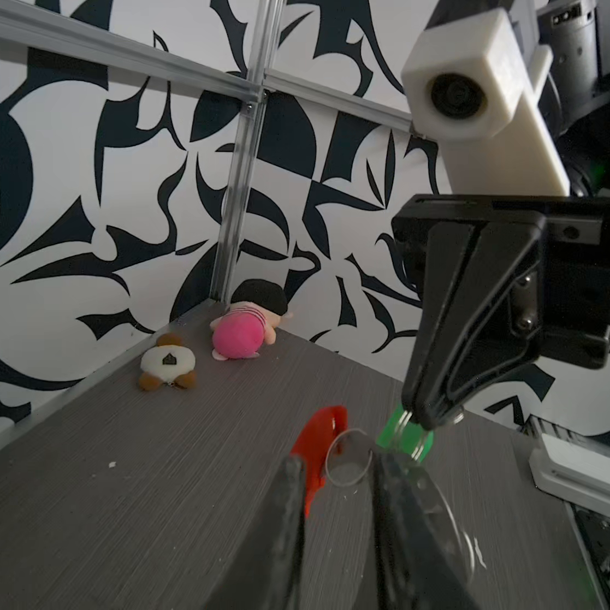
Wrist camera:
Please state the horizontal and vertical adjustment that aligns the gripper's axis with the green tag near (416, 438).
Right 3.0 cm, down 2.5 cm
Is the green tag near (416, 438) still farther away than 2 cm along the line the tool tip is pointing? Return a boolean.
True
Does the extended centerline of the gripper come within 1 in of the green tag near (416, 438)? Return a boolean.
False
